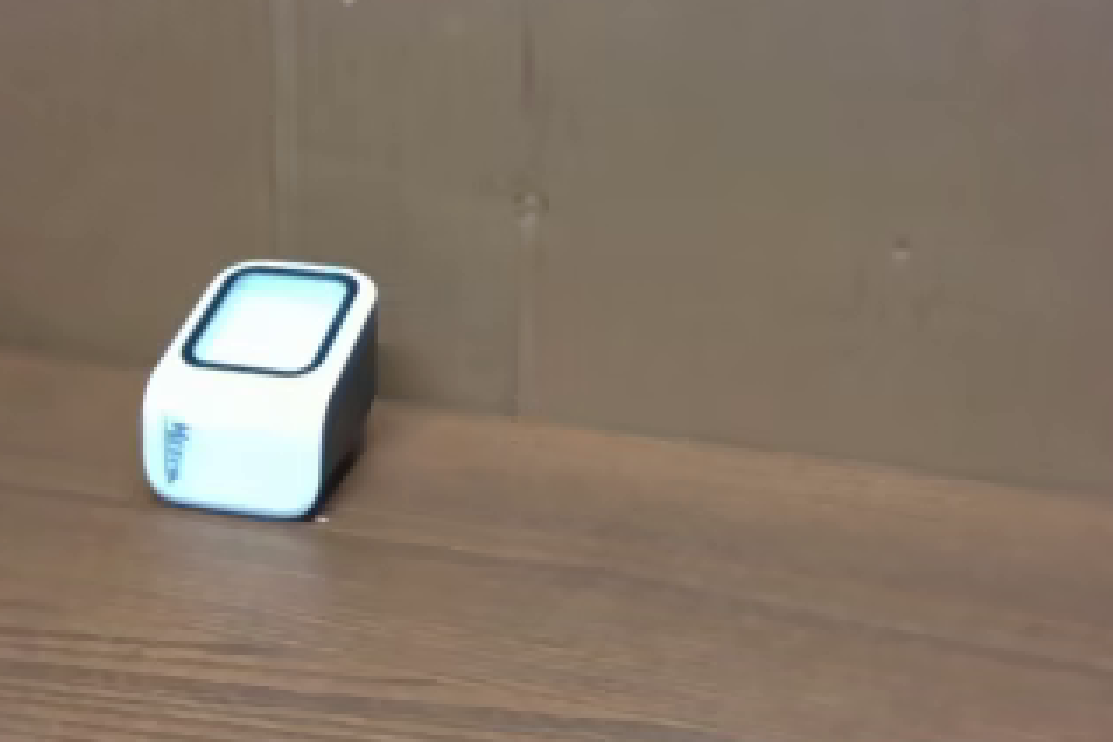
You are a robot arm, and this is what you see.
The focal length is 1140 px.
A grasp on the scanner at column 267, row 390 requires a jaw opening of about 10.9 centimetres.
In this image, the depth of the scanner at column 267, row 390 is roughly 51.7 centimetres.
